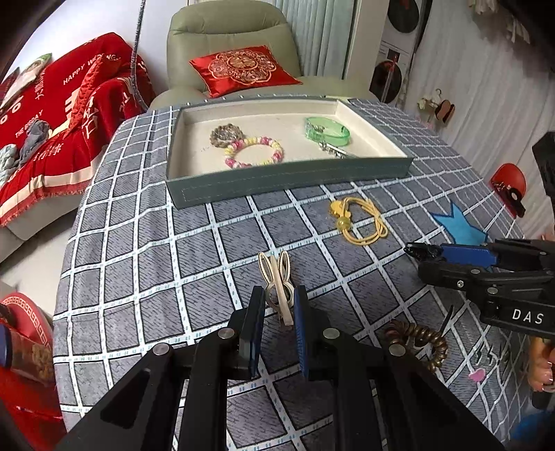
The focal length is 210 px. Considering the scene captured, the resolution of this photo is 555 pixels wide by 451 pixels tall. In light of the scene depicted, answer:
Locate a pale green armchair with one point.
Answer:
(232, 30)

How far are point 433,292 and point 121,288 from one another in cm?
26.9

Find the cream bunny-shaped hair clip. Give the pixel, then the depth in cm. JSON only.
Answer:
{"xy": [276, 282], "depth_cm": 13.6}

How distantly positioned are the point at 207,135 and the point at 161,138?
0.268ft

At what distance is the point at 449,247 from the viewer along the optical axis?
14.4 cm

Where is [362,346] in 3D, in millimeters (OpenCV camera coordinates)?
(31, 41, 68)

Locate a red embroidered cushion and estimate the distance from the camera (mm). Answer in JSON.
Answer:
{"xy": [242, 68], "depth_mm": 706}

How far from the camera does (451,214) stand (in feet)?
0.732

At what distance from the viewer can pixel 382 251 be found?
0.581 feet

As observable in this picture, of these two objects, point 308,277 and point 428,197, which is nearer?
point 308,277

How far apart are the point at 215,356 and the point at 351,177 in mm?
221

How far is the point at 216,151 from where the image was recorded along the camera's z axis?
0.242m

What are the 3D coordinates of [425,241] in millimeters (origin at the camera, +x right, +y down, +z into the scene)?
(153, 4, 189)

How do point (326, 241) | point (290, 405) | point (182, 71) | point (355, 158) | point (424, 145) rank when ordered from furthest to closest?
1. point (182, 71)
2. point (424, 145)
3. point (355, 158)
4. point (326, 241)
5. point (290, 405)

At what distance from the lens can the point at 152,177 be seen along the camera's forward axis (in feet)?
0.703

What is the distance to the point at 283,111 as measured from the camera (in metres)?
0.334

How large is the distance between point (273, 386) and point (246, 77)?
0.974m

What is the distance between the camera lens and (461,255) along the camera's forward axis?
134 mm

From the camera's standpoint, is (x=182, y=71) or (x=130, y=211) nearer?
(x=130, y=211)

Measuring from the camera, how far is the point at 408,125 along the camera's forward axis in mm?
422
